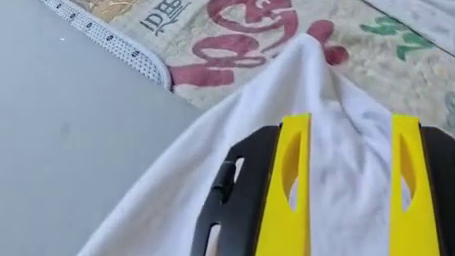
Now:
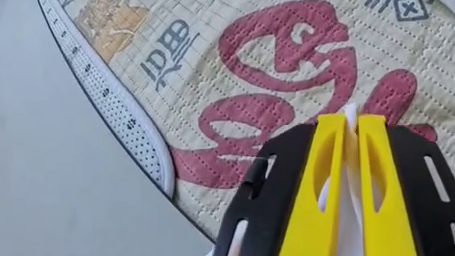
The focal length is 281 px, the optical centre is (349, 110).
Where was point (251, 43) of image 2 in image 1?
[229, 8]
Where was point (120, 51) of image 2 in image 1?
[120, 15]
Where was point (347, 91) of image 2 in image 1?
[292, 30]
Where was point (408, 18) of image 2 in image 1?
out of view
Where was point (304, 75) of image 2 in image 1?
[265, 24]
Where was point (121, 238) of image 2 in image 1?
[121, 125]
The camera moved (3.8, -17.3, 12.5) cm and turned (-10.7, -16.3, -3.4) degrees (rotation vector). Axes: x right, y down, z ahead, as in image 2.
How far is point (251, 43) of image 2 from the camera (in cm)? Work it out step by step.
Match in image 1: (229, 8)
Lens distortion: too large to triangulate
Depth by eye ≈ 27.1 cm
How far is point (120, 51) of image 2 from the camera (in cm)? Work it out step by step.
Match in image 1: (120, 15)
Lens distortion: too large to triangulate
Depth by eye ≈ 28.5 cm
